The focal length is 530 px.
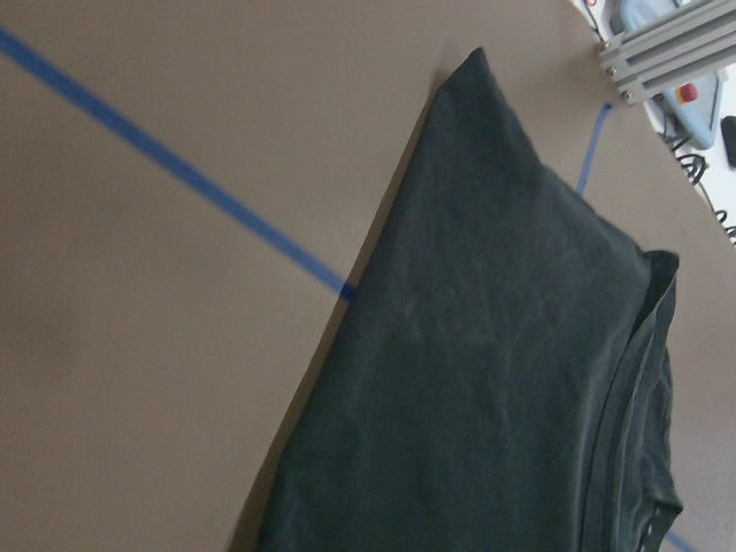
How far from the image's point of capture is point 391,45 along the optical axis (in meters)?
0.354

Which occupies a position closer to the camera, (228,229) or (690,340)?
(228,229)

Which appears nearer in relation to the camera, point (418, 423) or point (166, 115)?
point (166, 115)

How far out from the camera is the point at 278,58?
297 mm

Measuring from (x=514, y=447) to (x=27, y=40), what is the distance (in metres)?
0.357

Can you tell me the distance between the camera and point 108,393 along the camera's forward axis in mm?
222

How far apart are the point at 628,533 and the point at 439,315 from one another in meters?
0.262

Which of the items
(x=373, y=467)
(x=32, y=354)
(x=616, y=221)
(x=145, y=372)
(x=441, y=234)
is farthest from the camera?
(x=616, y=221)

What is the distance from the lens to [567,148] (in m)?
0.468

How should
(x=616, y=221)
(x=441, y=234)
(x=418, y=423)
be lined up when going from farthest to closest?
(x=616, y=221) → (x=441, y=234) → (x=418, y=423)

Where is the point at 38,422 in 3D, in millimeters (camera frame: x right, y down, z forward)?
(-127, 55, 206)

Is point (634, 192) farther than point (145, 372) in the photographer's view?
Yes

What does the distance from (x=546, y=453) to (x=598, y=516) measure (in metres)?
0.080

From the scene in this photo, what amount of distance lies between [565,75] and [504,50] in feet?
0.291

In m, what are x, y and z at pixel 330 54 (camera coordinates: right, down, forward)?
(-0.023, -0.134, 0.320)

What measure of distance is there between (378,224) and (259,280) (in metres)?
0.086

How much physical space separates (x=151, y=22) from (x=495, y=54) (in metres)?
0.270

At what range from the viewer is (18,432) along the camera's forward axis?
201 mm

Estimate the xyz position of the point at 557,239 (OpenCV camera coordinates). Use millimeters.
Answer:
(153, -32, 434)

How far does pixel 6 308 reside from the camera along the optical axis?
205mm

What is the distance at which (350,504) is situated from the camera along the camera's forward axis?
282mm

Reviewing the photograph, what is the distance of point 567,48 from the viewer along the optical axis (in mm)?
497

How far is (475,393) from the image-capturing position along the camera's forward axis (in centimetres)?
35.3
